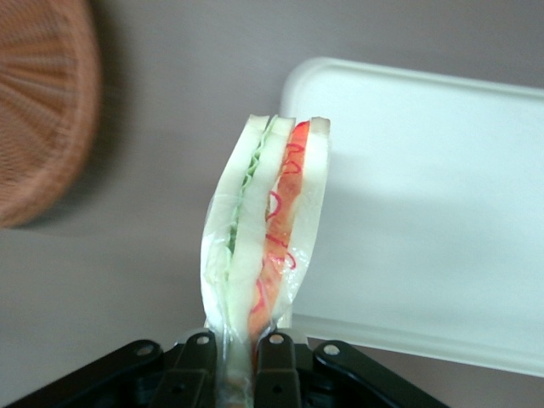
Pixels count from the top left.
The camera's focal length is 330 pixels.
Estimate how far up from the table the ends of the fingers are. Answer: About 165 mm.
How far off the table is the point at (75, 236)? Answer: About 0 mm.
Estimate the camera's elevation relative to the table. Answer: About 309 mm.
